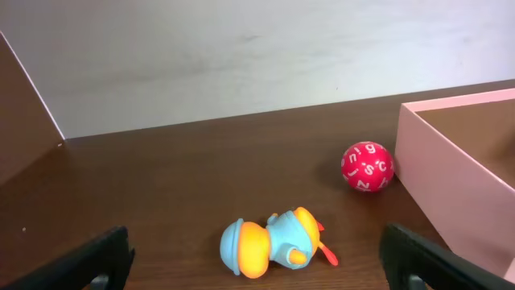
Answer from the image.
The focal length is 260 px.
In pixel coordinates where y counts downward from the top row, which of the duck toy or the red numbered ball has the smaller y value?
the red numbered ball

Exchanging the red numbered ball with the duck toy, does the duck toy travel toward the image's left or right side?
right

Asked to hand over the right-hand one of the two as seen in the picture, which would you give, the red numbered ball or the duck toy?
the red numbered ball

